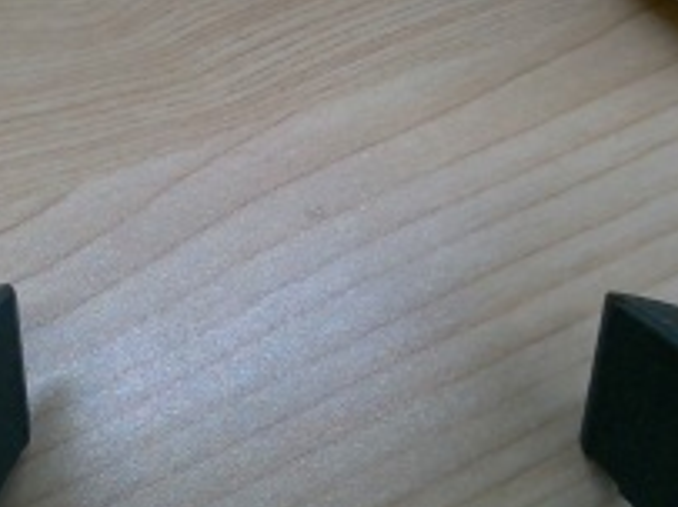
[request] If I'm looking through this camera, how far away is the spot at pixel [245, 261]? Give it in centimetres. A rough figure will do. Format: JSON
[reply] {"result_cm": 14}
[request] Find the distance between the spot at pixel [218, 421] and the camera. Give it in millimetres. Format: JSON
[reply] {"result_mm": 125}
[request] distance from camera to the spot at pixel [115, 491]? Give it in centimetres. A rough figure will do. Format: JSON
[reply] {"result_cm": 12}
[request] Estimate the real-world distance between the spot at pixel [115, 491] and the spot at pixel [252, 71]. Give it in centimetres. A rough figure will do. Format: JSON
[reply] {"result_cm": 9}
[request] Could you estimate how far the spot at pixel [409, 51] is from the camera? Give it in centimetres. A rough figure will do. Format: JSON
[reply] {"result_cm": 17}
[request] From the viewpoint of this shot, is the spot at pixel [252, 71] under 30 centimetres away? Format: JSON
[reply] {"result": true}
